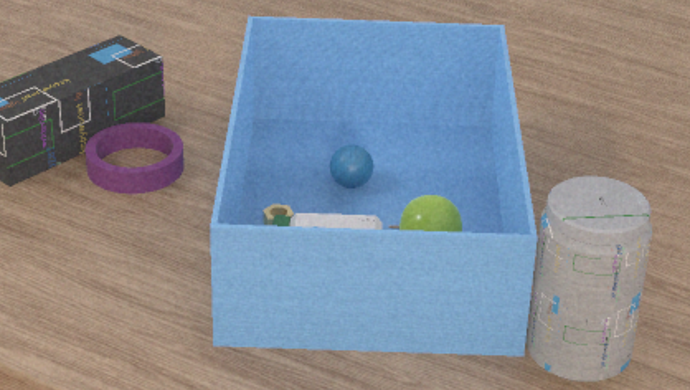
Prompt: whats closer to the camera the jar at (588, 278) or the ball at (352, 166)
Response: The jar.

Prompt: Find the real distance, not the image one, between the jar at (588, 278) and the ball at (352, 166).
Response: 0.34 m.

Prompt: So how far is the surface at (14, 106) from the box at (61, 108)?
Response: 0.05 m.

Prompt: Tell me the distance from the viewpoint to the box at (61, 108).
Response: 1.43 m.

